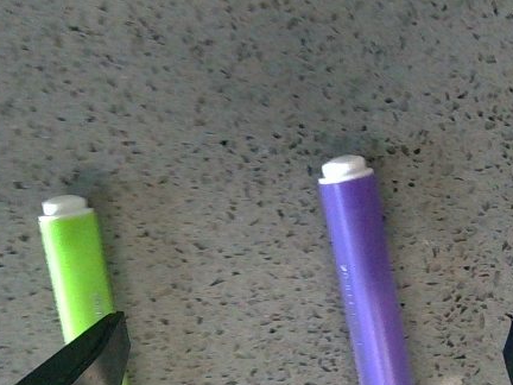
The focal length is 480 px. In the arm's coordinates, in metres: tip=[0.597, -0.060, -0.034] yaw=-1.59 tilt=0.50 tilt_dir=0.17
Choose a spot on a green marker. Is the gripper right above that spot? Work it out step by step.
Green marker: pixel (70, 231)
Where the gripper would land: (310, 299)
Error right in the image: about -0.067 m
Error up in the image: about 0.020 m
Image right, in the arm's axes = (cos(yaw), sin(yaw)) = (cos(-1.59), sin(-1.59)) = (-0.019, -1.000)
Image up, in the arm's axes = (-sin(yaw), cos(yaw)) = (1.000, -0.019)
Move = error right * image right + error up * image up = -0.067 * (-0.019, -1.000) + 0.020 * (1.000, -0.019) = (0.021, 0.067) m
Goal = tip + move = (0.597, -0.060) + (0.021, 0.067) = (0.618, 0.007) m
Length of the move = sqrt(0.021^2 + 0.067^2) = 0.070 m
Lined up (within 0.02 m)? 0.070 >= 0.02, so no
